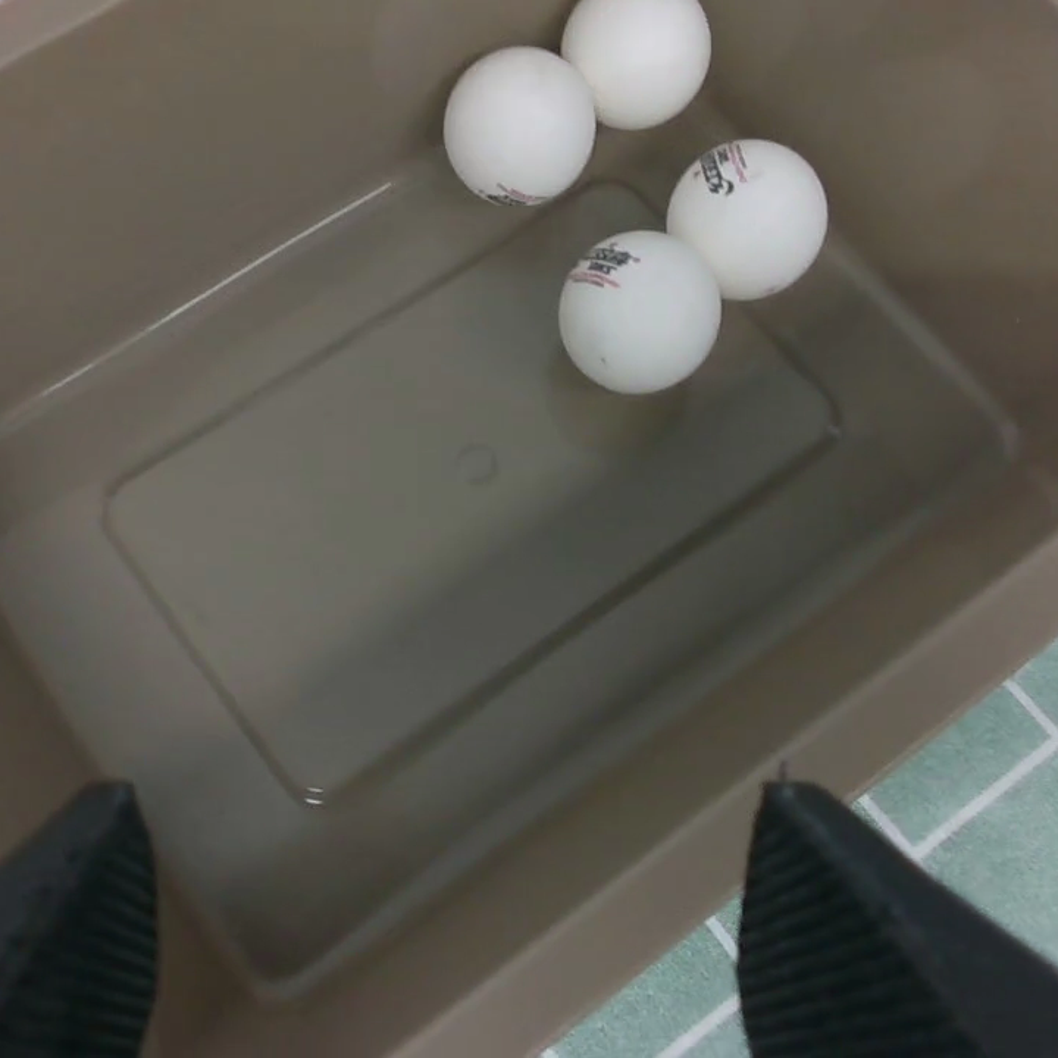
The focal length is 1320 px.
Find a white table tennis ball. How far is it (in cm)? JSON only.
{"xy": [642, 310], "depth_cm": 31.8}
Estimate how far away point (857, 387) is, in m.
0.35
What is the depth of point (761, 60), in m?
0.36
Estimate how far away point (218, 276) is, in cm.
35.7
